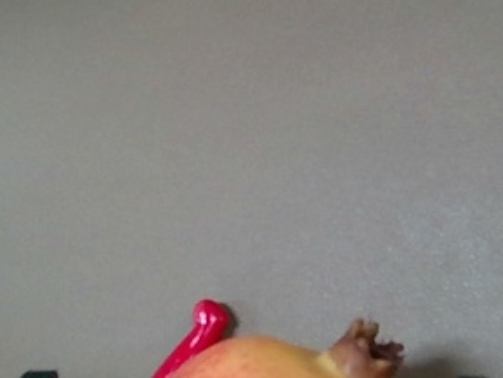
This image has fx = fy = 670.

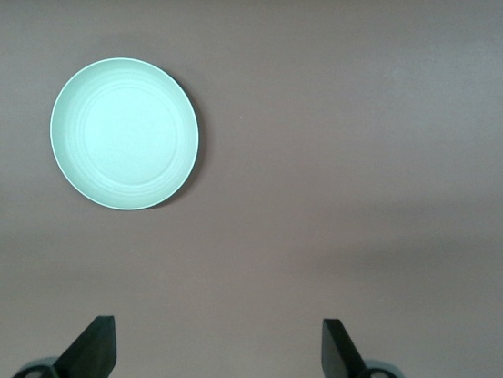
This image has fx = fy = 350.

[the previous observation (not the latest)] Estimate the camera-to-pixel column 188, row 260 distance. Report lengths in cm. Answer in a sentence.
The distance from the camera to pixel column 188, row 260 is 24.5 cm.
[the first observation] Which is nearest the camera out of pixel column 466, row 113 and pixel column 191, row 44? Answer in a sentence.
Between pixel column 466, row 113 and pixel column 191, row 44, the lens is nearest to pixel column 466, row 113.
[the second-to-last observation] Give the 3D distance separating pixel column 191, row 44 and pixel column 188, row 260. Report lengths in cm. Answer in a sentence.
Pixel column 191, row 44 and pixel column 188, row 260 are 8.6 cm apart.
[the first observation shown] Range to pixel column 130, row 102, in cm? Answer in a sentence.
Along the camera's viewing axis, pixel column 130, row 102 is 27.8 cm out.
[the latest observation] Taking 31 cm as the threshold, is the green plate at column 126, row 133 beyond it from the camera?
yes
